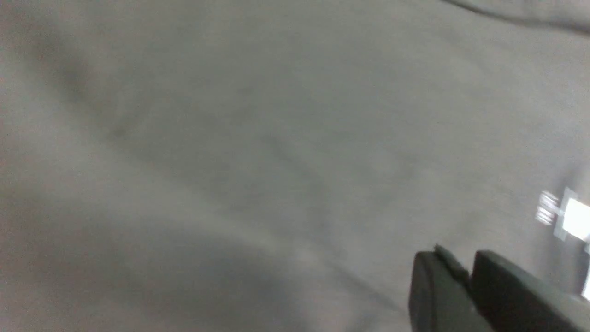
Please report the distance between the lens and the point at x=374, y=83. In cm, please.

26.2 centimetres

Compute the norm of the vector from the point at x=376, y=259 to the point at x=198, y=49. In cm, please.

16.1 centimetres

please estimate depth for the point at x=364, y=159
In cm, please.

25.9 centimetres

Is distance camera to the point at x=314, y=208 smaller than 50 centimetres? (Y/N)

Y

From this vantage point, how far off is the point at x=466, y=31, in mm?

266 millimetres

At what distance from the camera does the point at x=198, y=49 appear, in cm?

23.6 centimetres

